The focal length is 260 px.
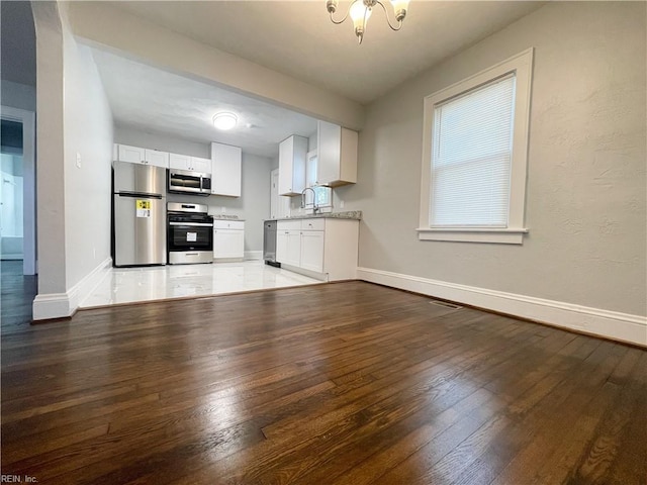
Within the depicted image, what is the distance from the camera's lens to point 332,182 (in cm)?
401

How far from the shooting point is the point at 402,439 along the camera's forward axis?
84 cm

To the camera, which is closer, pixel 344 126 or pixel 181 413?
pixel 181 413

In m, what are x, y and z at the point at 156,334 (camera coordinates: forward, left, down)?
(1.62, 1.04, 0.58)

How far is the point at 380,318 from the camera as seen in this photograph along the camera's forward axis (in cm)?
207

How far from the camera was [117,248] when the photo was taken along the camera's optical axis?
13.8 ft

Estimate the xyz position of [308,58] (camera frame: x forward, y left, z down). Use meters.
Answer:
(2.72, 0.15, -1.93)

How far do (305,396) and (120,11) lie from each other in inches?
128

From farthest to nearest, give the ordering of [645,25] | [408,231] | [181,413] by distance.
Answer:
[408,231] → [645,25] → [181,413]

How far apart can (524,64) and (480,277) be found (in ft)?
6.02

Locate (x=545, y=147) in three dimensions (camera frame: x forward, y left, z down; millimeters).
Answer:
(2047, -1743, -750)

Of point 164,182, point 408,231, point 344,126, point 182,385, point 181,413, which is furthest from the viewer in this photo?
point 164,182

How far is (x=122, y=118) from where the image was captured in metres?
4.43

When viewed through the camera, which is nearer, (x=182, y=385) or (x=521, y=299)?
(x=182, y=385)

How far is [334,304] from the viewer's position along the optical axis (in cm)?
245

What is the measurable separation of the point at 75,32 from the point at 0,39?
1314 millimetres

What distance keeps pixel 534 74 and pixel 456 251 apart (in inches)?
62.6

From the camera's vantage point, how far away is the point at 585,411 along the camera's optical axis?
1.01 metres

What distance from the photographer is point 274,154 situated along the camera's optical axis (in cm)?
616

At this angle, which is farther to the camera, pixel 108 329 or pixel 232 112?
pixel 232 112

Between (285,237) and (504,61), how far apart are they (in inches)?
138

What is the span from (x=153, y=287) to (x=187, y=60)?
2.34 m

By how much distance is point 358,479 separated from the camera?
693 mm
